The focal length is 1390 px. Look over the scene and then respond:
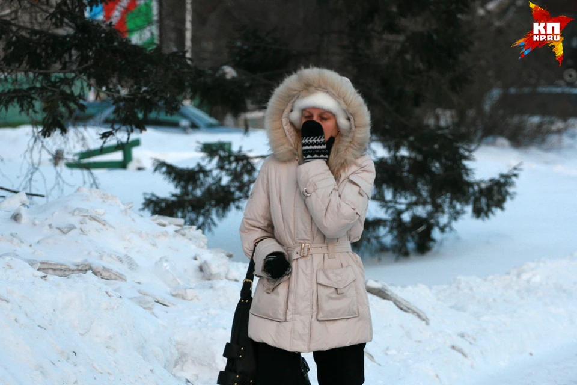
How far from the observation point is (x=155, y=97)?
13.1 m

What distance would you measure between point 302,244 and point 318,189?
31 cm

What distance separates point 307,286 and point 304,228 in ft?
0.94

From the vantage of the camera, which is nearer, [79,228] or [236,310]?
[236,310]

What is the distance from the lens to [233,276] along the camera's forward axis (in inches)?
463

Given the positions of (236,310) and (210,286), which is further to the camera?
(210,286)

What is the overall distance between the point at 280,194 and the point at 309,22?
1415cm

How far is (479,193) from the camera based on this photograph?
19266 millimetres

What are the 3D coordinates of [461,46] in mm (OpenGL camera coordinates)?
(2335, 1971, -18687)

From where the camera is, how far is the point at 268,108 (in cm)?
653

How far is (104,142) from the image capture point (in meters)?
13.4

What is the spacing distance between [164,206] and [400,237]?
3.69 metres

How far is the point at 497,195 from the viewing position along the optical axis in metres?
19.2

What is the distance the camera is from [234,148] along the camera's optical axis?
33312 mm

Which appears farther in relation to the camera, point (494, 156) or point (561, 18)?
point (494, 156)

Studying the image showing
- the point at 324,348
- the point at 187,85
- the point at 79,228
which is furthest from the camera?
the point at 187,85

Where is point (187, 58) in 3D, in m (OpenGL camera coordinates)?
(-1.04, 1.38, -14.30)

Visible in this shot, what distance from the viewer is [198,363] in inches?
341

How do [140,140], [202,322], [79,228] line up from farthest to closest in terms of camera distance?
[140,140] → [79,228] → [202,322]

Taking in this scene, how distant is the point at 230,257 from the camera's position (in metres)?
14.9

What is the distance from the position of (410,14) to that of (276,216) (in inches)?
516

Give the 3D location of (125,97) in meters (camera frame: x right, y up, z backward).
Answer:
(-1.50, 0.88, -12.76)

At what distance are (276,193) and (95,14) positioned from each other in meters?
9.97
